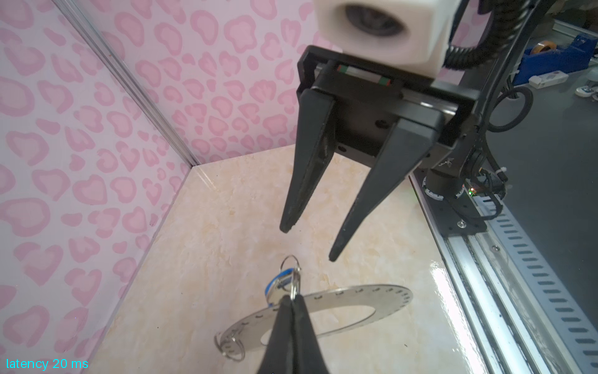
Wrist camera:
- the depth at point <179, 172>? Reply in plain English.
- The distance between the camera and point <179, 172> comes out to 31.3 inches.
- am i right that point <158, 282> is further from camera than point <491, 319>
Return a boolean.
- True
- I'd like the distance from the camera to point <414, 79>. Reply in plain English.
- In camera coordinates, point <414, 79> has a depth of 4.3 inches.
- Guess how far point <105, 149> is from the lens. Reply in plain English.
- Point <105, 149> lies at roughly 22.2 inches from the camera.
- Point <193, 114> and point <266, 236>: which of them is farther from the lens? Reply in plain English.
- Measured from the camera, the farther of point <193, 114> and point <266, 236> is point <193, 114>.
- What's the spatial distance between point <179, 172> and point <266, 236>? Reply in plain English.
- The distance separating point <179, 172> and point <266, 236> is roughly 19.3 inches.
